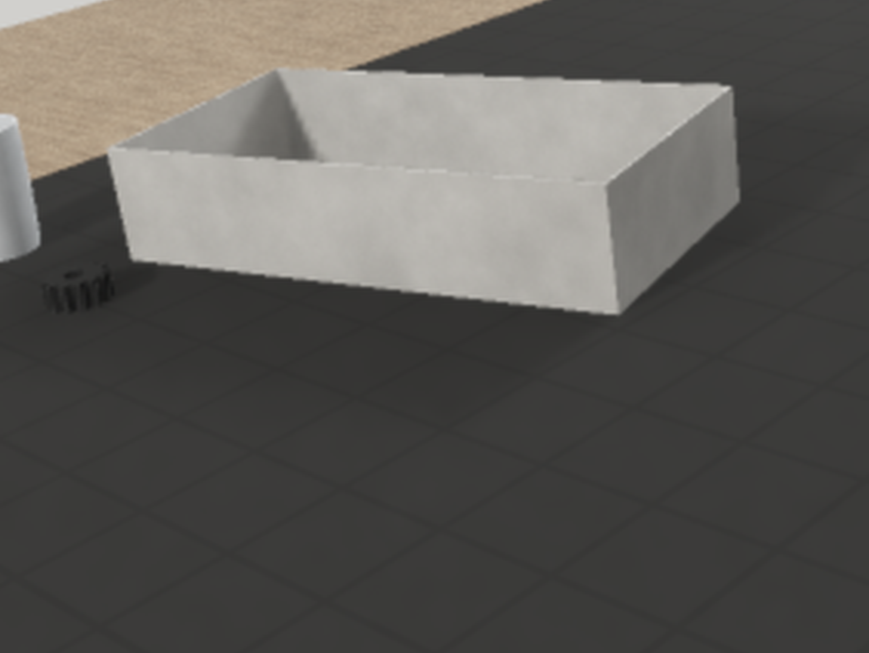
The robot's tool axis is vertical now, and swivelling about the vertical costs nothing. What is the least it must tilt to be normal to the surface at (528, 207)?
90 degrees
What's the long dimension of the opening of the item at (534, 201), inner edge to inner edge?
29 centimeters
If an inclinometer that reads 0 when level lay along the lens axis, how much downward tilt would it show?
24 degrees
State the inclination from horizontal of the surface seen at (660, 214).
90 degrees
